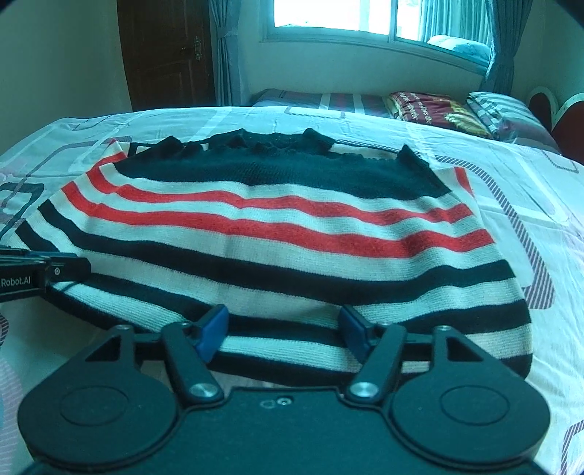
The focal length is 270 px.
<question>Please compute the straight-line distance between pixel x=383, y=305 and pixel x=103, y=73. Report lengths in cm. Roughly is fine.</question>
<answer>I'd say 243 centimeters.</answer>
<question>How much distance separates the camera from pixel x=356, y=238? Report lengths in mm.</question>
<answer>About 187 millimeters.</answer>
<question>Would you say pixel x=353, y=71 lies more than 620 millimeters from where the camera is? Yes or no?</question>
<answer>Yes</answer>
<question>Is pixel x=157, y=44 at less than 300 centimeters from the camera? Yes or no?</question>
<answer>Yes</answer>
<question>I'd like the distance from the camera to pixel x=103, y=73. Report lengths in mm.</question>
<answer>I'd estimate 1445 millimeters.</answer>
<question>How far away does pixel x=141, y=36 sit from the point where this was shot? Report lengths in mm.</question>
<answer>The depth is 1400 millimeters.</answer>
